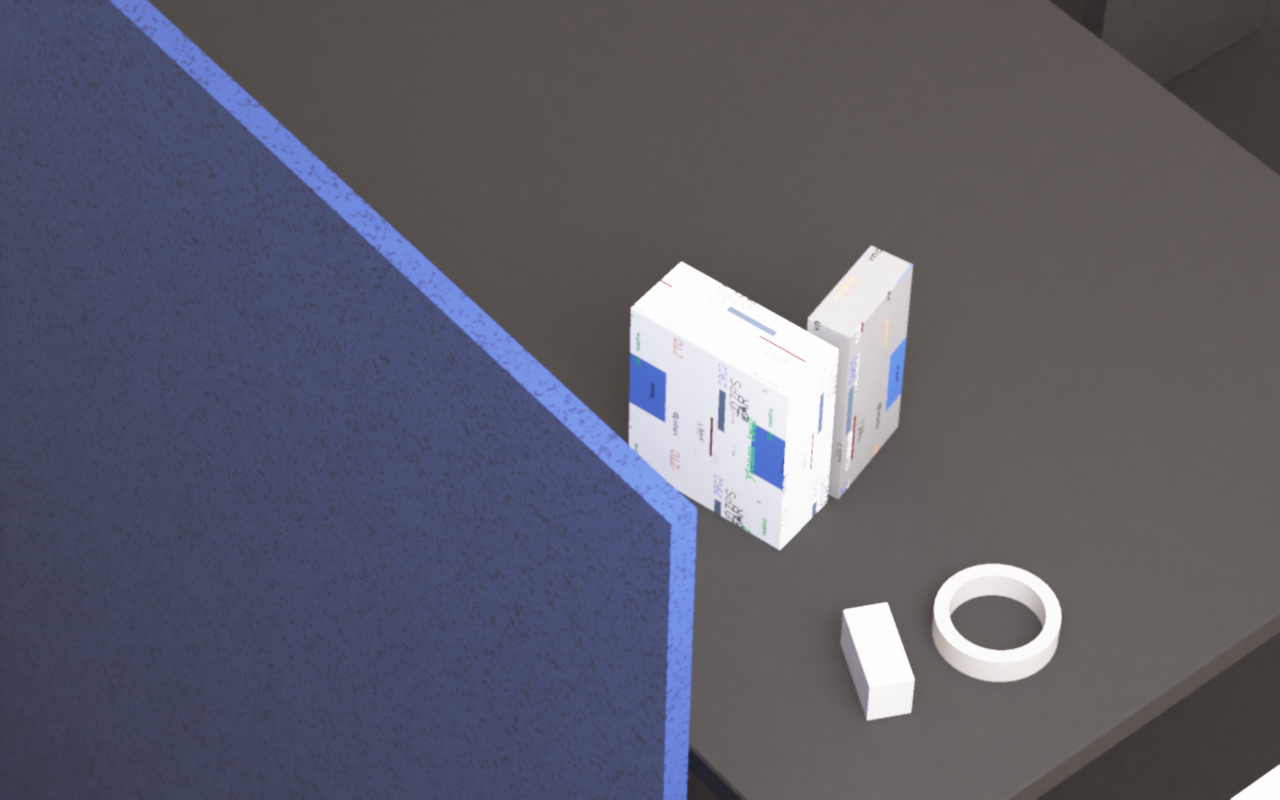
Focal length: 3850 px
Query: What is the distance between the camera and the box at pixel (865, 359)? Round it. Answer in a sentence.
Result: Looking through the camera, the box at pixel (865, 359) is about 3.0 m away.
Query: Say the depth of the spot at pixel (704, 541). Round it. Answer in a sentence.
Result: From where the picture was taken, the spot at pixel (704, 541) is about 3.1 m away.
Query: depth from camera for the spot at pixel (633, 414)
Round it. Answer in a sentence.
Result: The camera is separated from the spot at pixel (633, 414) by 3.1 m.
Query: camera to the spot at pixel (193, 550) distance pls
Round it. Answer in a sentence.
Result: The depth of the spot at pixel (193, 550) is 3.0 m.
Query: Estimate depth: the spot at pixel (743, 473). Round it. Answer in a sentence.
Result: From the viewpoint of this photo, the spot at pixel (743, 473) is 3.0 m away.
